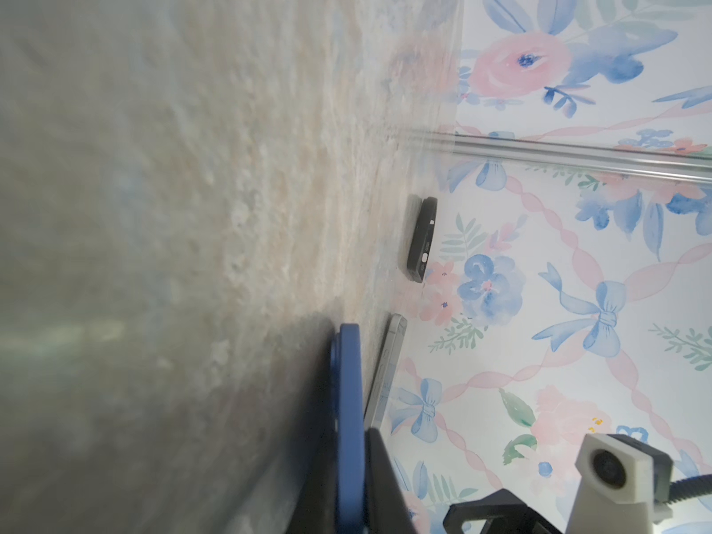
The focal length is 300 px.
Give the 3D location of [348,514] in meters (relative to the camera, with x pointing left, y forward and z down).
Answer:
(0.002, 0.066, 0.052)

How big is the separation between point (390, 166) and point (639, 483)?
236 millimetres

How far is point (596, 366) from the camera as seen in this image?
61.6cm

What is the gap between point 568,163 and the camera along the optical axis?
24.39 inches

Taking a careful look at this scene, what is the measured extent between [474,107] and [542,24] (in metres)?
0.201

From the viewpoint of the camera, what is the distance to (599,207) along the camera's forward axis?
622mm

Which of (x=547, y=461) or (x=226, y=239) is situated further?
(x=547, y=461)

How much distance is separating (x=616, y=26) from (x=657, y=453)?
39.3 cm

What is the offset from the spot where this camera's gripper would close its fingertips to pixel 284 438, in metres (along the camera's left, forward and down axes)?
(0.020, 0.002, -0.001)

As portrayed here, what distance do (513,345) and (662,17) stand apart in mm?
525

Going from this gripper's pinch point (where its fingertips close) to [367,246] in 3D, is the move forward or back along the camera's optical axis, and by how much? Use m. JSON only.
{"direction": "forward", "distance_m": 0.051}

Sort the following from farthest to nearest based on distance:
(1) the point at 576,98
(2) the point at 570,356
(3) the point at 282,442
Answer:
(2) the point at 570,356 > (1) the point at 576,98 > (3) the point at 282,442

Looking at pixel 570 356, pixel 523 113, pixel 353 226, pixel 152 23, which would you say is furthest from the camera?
pixel 570 356

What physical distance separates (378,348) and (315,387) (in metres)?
0.129

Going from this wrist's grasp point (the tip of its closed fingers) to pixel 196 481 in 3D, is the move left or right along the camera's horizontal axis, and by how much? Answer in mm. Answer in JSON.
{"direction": "left", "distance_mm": 28}

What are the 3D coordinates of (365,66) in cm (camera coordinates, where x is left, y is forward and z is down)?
(-0.3, 9.6, -5.9)

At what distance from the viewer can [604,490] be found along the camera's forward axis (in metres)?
0.202

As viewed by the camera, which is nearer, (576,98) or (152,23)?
(152,23)

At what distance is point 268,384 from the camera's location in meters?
0.077

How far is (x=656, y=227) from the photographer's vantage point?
59.6 cm

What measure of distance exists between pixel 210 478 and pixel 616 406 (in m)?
0.803

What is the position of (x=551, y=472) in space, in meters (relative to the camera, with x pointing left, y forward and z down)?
(-0.412, 0.632, 0.406)

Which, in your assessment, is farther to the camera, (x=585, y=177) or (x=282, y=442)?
(x=585, y=177)

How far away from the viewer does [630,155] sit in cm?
58.3

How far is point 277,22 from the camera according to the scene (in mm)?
54

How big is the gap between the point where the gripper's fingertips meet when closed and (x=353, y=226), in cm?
7.2

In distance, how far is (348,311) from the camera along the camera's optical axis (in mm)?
135
